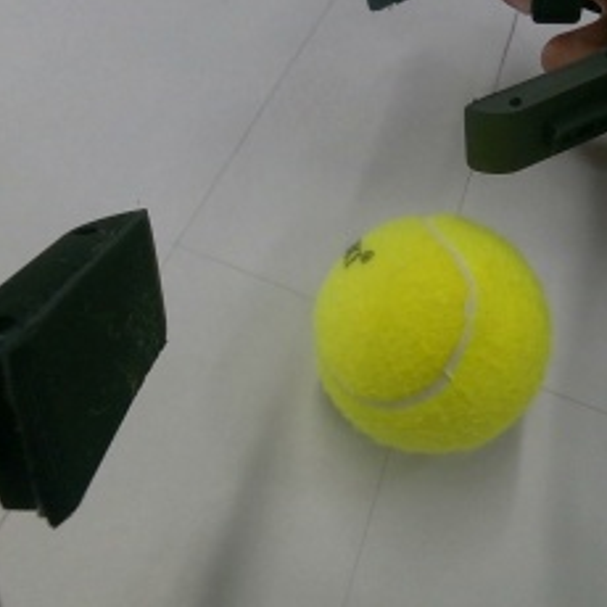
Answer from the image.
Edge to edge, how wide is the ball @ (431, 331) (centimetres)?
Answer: I'd say 6.1 cm.
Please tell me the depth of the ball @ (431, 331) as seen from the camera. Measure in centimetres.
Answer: 13.5 cm.
